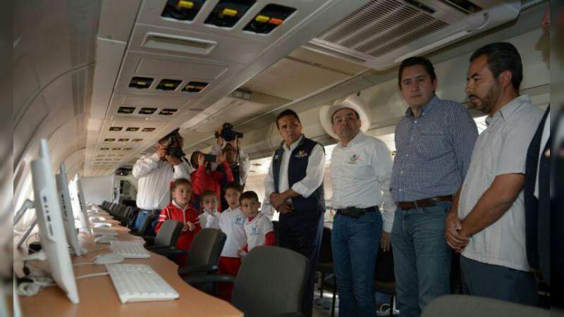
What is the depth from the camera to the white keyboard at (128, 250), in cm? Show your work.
Edge pixels: (112, 251), (149, 251)
Physical size across the line of sight ≈ 25.2 cm
Size in pixels = 149 - 112 = 37 px
Focal length ≈ 390 px
Distance = focal length · physical size / size in pixels = 390 · 25.2 / 37 = 265.6 cm
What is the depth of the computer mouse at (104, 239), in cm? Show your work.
Edge pixels: (94, 239), (118, 239)
Physical size across the line of sight ≈ 19.9 cm
Size in pixels = 118 - 94 = 24 px
Distance = focal length · physical size / size in pixels = 390 · 19.9 / 24 = 323.4 cm
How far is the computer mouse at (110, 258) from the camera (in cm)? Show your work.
Edge pixels: (91, 260), (123, 257)
Physical size across the line of sight ≈ 18.1 cm
Size in pixels = √((123 - 91)² + (260 - 257)²) = 32 px
Distance = focal length · physical size / size in pixels = 390 · 18.1 / 32 = 220.6 cm
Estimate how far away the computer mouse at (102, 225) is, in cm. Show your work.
Edge pixels: (93, 225), (112, 225)
Physical size across the line of sight ≈ 23.6 cm
Size in pixels = 112 - 93 = 19 px
Distance = focal length · physical size / size in pixels = 390 · 23.6 / 19 = 484.4 cm
